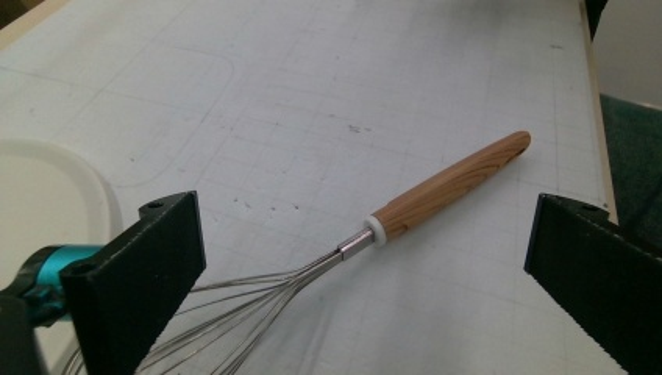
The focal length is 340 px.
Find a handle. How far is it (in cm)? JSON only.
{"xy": [444, 188], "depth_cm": 18.9}
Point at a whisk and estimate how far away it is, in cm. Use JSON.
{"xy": [238, 324], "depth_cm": 17.0}
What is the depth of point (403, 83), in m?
0.273
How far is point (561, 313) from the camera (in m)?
0.169
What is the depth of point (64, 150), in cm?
23.0
